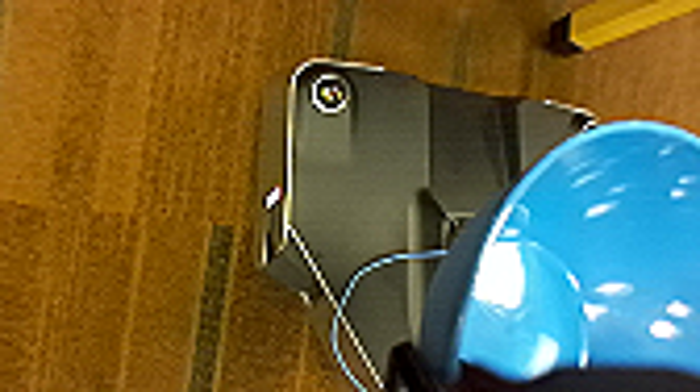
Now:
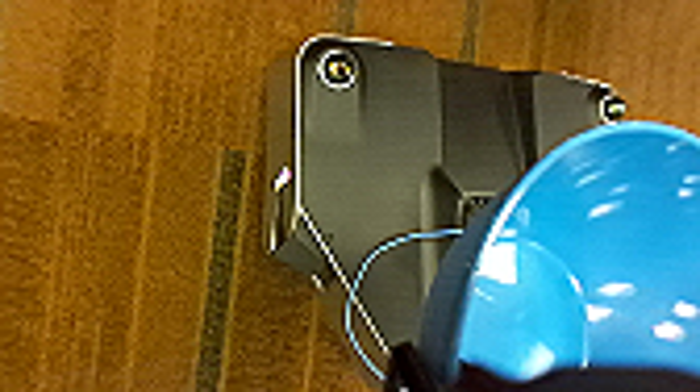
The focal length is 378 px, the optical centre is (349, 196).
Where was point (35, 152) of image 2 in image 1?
[23, 235]
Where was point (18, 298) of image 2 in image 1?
[2, 380]
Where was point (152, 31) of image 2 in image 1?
[143, 113]
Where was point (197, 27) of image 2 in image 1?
[189, 106]
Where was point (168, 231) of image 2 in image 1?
[156, 307]
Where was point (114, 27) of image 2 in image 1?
[106, 110]
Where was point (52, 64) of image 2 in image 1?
[42, 148]
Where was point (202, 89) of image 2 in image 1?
[193, 168]
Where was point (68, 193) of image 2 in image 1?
[56, 275]
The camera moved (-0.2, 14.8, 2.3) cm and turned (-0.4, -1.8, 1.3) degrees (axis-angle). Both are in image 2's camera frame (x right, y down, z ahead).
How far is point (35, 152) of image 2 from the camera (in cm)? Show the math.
Same point in image 1: (23, 235)
Lens distortion: small
With the camera's turn undone = (23, 235) rotated by (0.4, 1.8, -1.3) degrees = (44, 238)
Parallax in y = 238 - 152 = 86 px
Pixels from centre = 238 - 196 = 42 px
Depth = (focal length * move down - pixels from centre * move ahead) / parallax = (378 * 14.8 - 42 * 2.3) / 86 = (5594.4 - 96.6) / 86 = 5497.8 / 86 = 63.9 cm
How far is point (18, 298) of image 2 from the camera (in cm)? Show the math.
Same point in image 1: (2, 380)
Lens distortion: small
With the camera's turn undone = (2, 380) rotated by (0.4, 1.8, -1.3) degrees = (28, 379)
Parallax in y = 379 - 298 = 81 px
Pixels from centre = 379 - 196 = 183 px
Depth = (focal length * move down - pixels from centre * move ahead) / parallax = (378 * 14.8 - 183 * 2.3) / 81 = (5594.4 - 420.9) / 81 = 5173.5 / 81 = 63.9 cm
